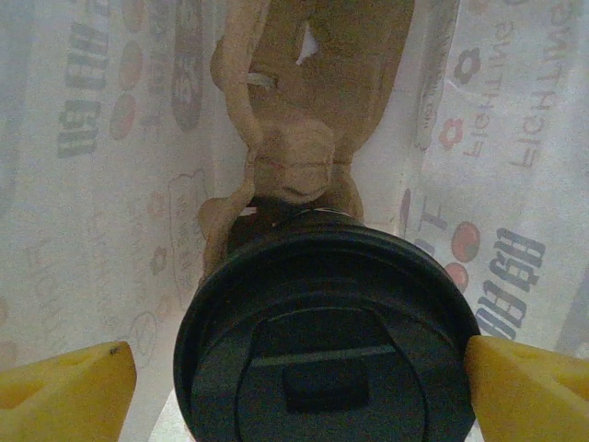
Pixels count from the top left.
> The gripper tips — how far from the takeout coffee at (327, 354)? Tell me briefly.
The takeout coffee at (327, 354) lies roughly 1.2 cm from the fingertips.
